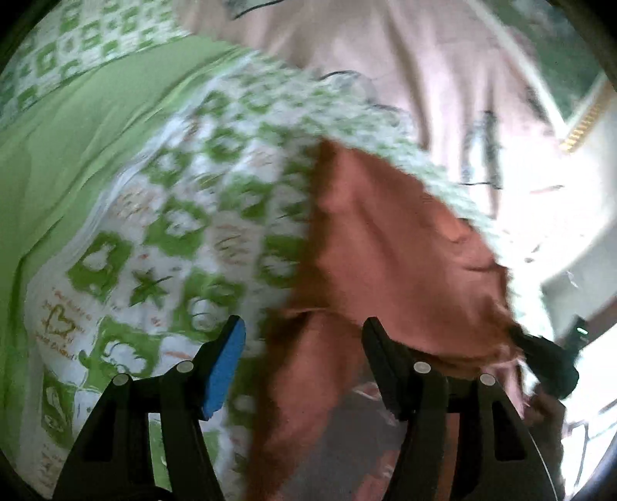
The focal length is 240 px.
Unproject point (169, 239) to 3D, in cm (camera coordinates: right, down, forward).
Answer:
(-8.7, -1.2, 13.8)

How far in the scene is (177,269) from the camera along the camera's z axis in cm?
13.3

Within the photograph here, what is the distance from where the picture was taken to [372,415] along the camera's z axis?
0.448ft

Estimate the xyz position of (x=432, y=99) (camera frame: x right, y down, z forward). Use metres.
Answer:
(0.239, -0.295, 0.320)

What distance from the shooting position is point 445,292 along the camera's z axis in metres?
0.26

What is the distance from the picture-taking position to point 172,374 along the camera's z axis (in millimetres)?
68

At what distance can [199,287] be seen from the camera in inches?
5.33

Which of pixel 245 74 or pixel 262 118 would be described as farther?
pixel 245 74

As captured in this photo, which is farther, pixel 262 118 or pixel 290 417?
pixel 262 118

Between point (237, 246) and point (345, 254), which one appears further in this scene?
point (345, 254)

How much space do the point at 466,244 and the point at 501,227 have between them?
0.37 metres

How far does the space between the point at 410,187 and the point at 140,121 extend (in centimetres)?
33.4

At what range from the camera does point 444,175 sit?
43.0 centimetres

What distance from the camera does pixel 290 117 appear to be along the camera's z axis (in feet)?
0.84

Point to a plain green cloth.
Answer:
(77, 146)

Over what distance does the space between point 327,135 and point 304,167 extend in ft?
0.27

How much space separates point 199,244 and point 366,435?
6.82 inches

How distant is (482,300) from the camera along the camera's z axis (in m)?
0.32
